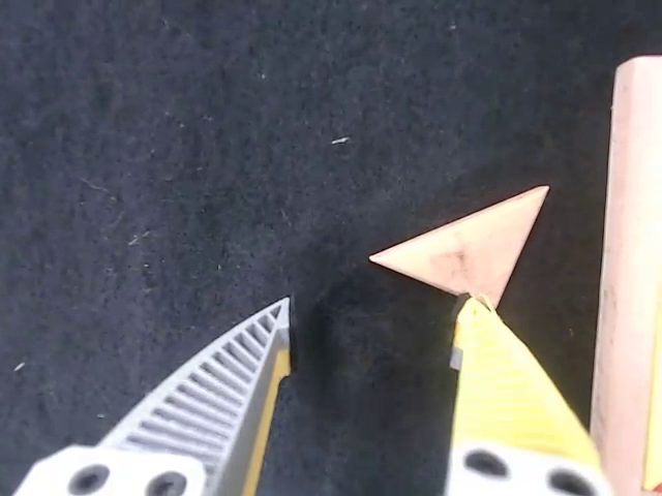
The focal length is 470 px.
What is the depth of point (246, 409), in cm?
8.8
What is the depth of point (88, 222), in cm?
12.9
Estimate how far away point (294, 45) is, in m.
0.12
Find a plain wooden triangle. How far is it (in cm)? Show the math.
Location: (465, 253)
Opposite edges: (457, 219), (494, 307)
Size in the image = √((494 − 457)² + (307 − 219)²) = 95 px
True size ≈ 2.5 cm
Depth = focal length × true size / size in the image = 470 × 2.5 / 95 = 12.4 cm
